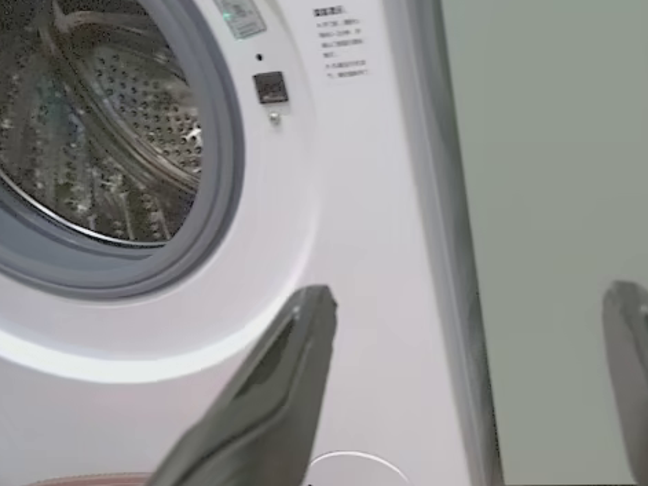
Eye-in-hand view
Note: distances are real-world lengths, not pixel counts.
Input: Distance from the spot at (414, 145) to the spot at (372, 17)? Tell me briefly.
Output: The distance is about 0.094 m.
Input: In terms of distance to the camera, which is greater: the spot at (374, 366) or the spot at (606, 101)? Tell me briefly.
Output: The spot at (374, 366).
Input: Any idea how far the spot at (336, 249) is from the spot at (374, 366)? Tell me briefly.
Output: Looks like 0.119 m.
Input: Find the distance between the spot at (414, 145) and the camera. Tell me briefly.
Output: It's roughly 0.496 m from the lens.
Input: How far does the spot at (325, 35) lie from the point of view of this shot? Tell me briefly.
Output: 0.474 m, roughly.
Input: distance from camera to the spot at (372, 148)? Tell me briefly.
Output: 0.502 m.
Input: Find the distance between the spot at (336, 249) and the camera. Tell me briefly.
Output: Around 0.552 m.
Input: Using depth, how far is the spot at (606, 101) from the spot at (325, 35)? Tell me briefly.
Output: Looks like 0.201 m.
